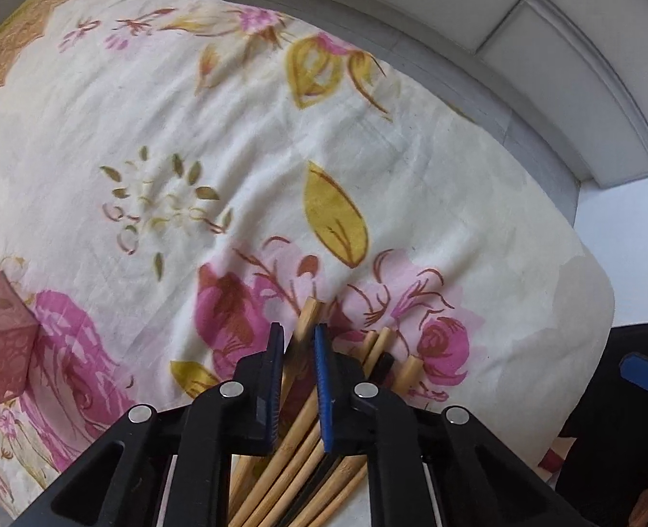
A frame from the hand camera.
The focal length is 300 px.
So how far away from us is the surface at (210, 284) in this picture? 12.9 centimeters.
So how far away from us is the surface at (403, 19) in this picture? 42.6 centimeters.
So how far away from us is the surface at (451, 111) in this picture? 14.4 centimeters.
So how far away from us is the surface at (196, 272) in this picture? 12.8 centimeters.
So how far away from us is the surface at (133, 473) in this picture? 4.2 centimeters.
